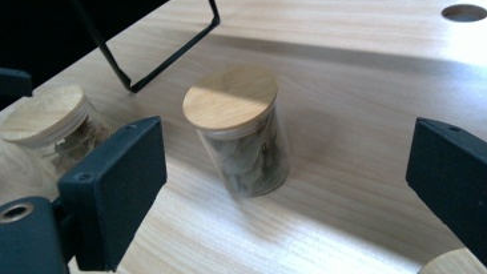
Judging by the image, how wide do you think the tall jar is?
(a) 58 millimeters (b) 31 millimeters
(a)
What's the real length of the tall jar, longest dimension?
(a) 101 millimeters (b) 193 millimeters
(a)
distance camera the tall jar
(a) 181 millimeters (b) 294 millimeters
(a)
